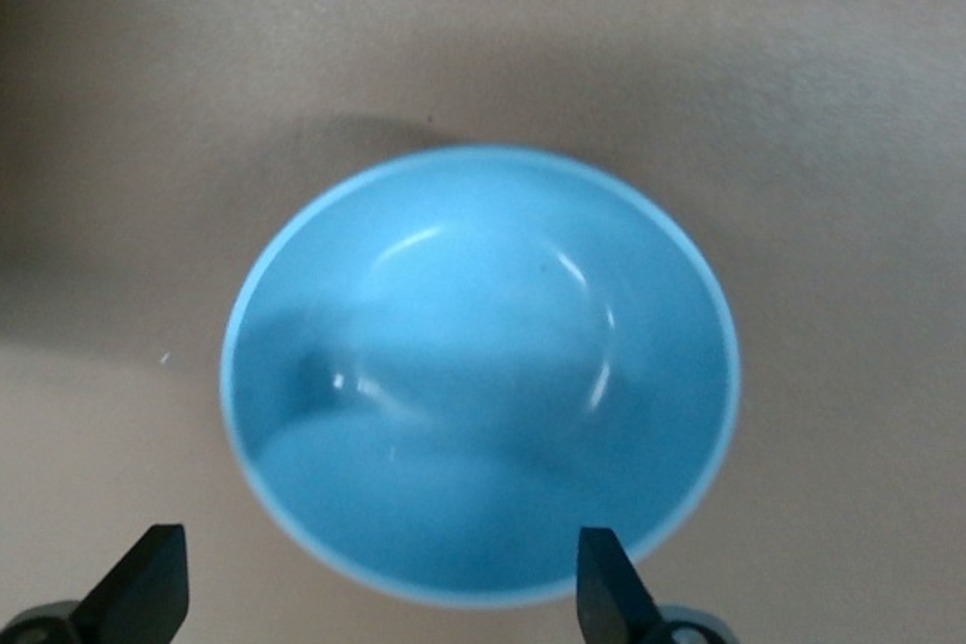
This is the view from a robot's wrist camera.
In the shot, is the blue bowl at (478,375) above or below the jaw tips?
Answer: Above.
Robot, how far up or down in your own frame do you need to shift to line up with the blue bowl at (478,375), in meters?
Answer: Up by 0.039 meters.
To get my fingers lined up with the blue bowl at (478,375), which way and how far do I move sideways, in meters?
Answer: Right by 0.028 meters.
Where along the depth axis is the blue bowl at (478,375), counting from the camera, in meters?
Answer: 0.212 meters.
